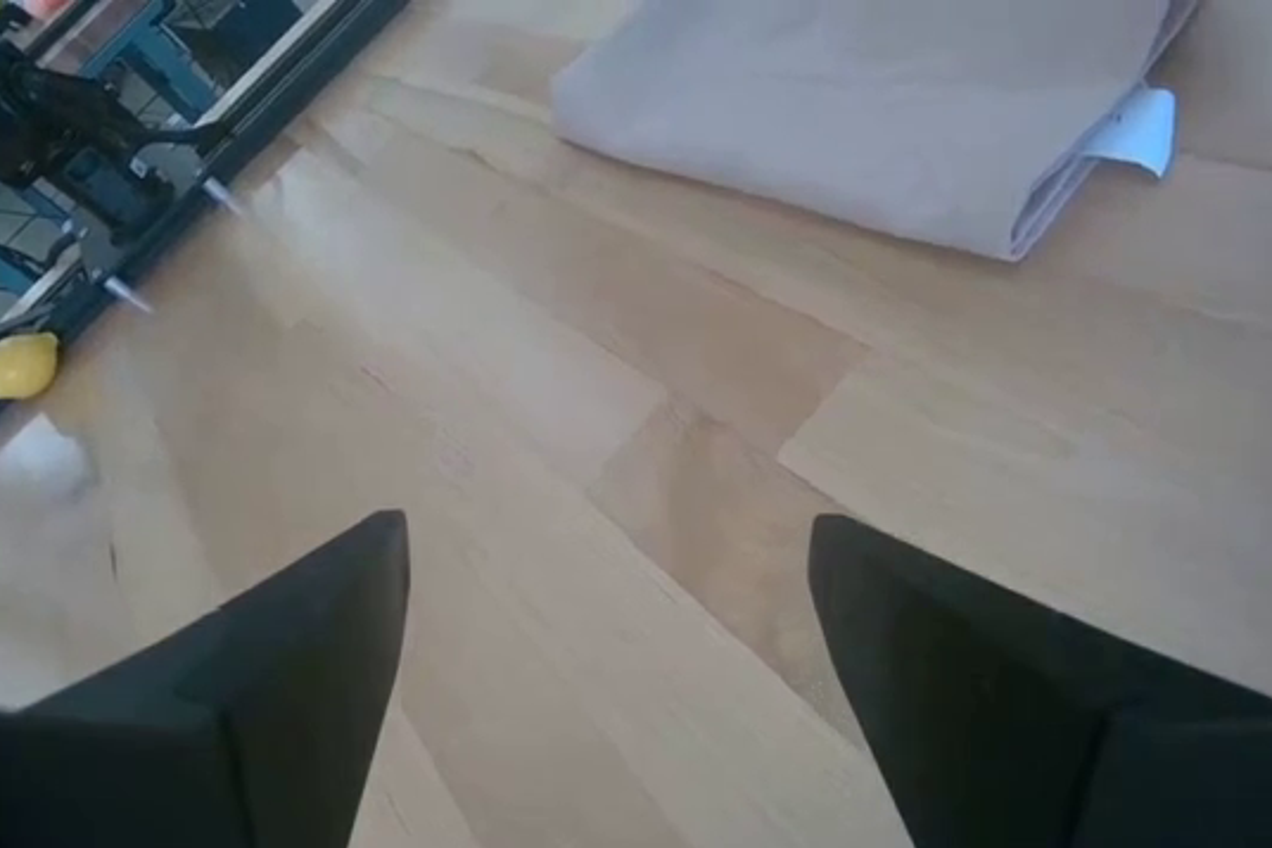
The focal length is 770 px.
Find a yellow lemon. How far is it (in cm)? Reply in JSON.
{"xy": [17, 369], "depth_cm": 56.4}
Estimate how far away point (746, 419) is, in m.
0.25
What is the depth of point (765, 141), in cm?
30.1
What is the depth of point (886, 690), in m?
0.09
